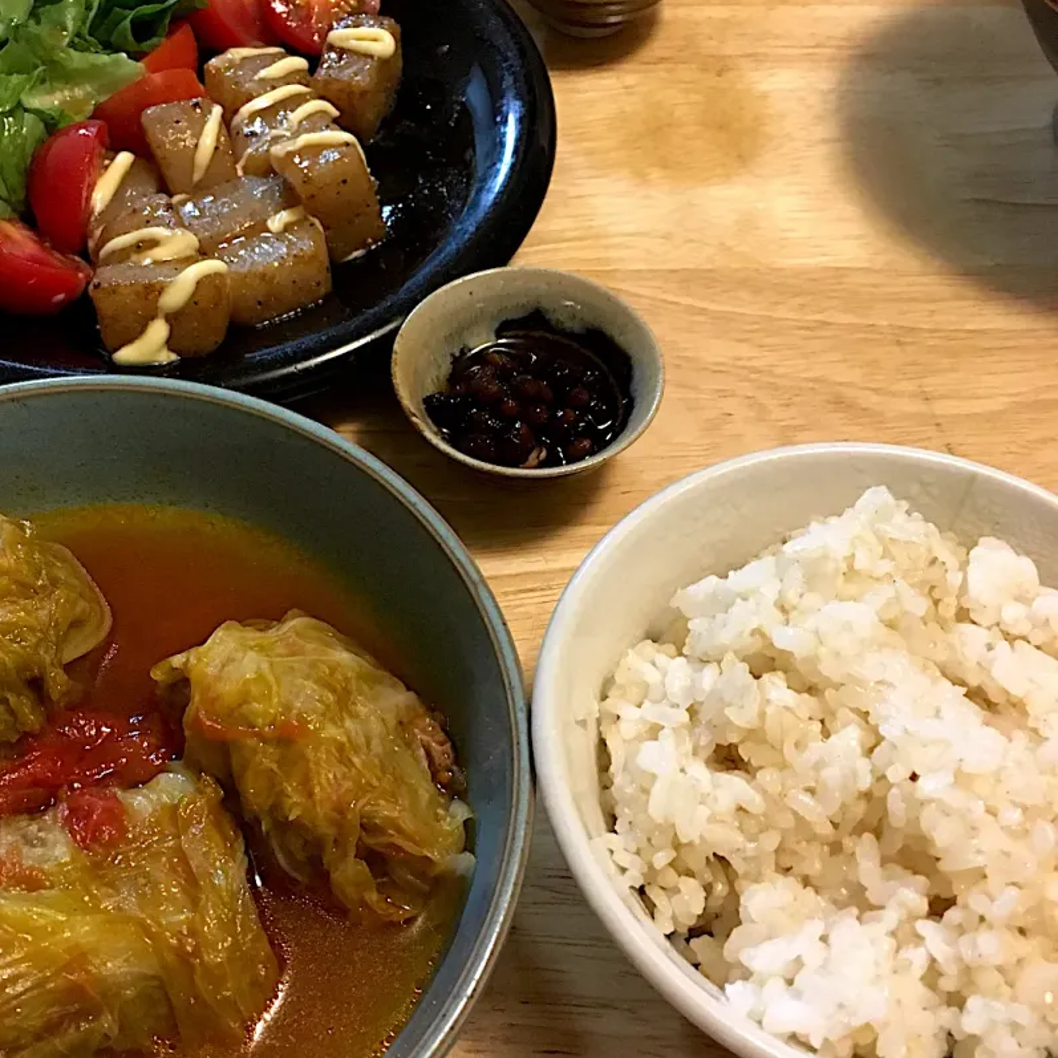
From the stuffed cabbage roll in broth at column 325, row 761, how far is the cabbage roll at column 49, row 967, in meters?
0.068 meters

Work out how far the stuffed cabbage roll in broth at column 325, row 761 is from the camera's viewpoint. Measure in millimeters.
356 millimeters

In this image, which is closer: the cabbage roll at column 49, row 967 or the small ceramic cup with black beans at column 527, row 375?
The cabbage roll

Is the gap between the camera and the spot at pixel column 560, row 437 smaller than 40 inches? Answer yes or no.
Yes

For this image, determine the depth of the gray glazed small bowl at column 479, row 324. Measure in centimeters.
44.6 centimeters

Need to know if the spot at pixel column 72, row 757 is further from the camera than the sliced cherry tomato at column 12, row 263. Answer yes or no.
No

